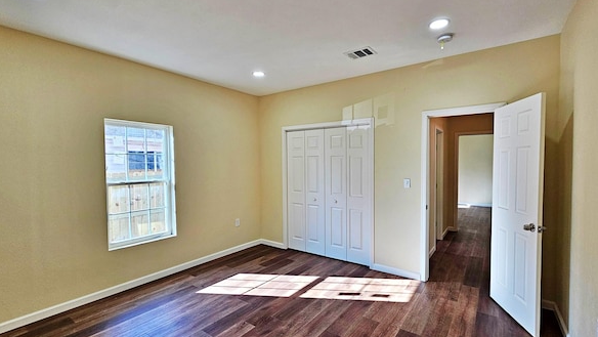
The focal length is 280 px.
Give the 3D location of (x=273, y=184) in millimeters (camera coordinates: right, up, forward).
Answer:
(-448, -299, 5054)

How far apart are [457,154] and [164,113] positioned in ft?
18.0

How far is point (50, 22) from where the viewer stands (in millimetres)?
2456

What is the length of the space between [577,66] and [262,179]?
431 cm

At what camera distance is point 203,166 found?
4215 millimetres

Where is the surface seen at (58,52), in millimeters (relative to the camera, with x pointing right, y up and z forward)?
(-2372, 1142, 2843)

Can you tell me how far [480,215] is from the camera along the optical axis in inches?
299

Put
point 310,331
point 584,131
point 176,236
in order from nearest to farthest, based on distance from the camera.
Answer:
point 584,131, point 310,331, point 176,236

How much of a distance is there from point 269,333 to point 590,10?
3382mm

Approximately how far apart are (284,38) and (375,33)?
2.83 ft

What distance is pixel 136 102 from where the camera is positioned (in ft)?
11.3

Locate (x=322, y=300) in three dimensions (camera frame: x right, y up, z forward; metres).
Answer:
(0.26, -1.45, 3.05)

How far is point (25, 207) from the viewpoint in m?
2.64

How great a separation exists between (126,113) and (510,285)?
14.7 feet

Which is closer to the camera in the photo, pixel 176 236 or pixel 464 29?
pixel 464 29

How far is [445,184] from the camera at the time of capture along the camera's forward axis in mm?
5685

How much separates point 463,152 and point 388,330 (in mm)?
8971

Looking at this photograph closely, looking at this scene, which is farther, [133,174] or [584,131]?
[133,174]

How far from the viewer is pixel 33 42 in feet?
8.82

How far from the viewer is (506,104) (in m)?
2.84

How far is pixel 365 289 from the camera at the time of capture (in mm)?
3300

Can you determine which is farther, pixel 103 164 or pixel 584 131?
pixel 103 164

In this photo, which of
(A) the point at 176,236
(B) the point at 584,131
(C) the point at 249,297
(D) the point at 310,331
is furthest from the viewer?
(A) the point at 176,236
